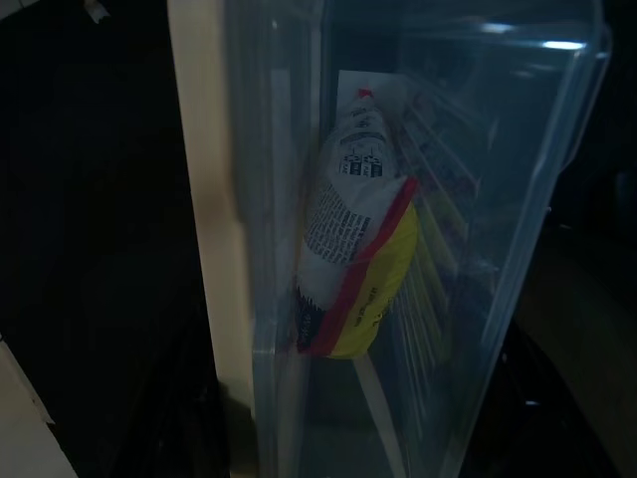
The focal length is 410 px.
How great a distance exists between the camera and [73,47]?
1.790 feet

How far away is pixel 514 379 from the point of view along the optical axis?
0.072 m

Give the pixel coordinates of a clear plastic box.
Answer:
[417,250]

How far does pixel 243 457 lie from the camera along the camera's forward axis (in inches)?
3.03

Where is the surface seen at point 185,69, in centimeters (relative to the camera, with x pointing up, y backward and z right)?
(2.7, -6.5, -2.2)

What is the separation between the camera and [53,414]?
68.0cm

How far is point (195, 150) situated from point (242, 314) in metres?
0.028

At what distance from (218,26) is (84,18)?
616 millimetres

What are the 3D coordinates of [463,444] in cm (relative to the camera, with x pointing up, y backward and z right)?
(-4.2, -8.0, 2.8)

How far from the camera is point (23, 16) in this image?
543 millimetres

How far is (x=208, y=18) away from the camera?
6.3 centimetres

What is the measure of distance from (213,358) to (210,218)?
0.025 meters

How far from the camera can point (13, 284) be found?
0.631m

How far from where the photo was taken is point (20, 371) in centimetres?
64.2

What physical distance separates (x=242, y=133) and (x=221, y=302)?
0.029 metres
